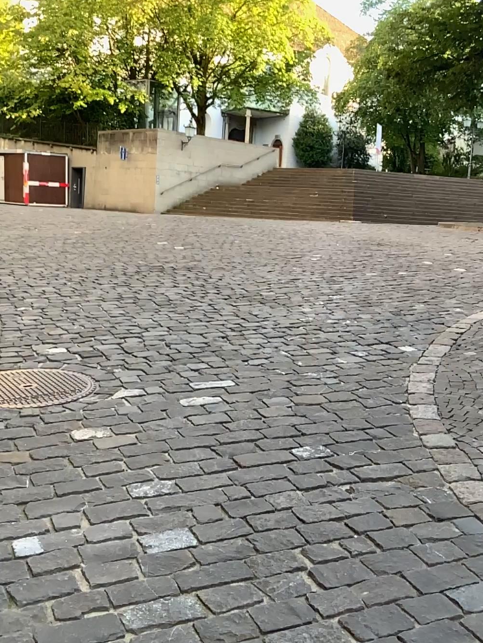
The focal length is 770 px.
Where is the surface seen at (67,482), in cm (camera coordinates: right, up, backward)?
(-71, -65, -318)

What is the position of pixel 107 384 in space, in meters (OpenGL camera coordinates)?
(-0.77, -0.37, -4.50)

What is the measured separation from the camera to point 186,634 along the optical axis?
2.22 m

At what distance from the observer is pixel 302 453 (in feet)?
11.9

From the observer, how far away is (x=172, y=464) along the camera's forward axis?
343 cm

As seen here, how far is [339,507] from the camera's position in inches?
121

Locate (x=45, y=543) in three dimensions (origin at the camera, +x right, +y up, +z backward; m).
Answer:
(-0.67, -0.76, -2.68)

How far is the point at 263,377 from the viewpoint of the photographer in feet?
15.7

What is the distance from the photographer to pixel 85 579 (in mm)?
2470

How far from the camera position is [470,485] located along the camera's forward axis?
130 inches

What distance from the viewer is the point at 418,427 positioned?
402cm

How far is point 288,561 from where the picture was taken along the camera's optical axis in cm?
264
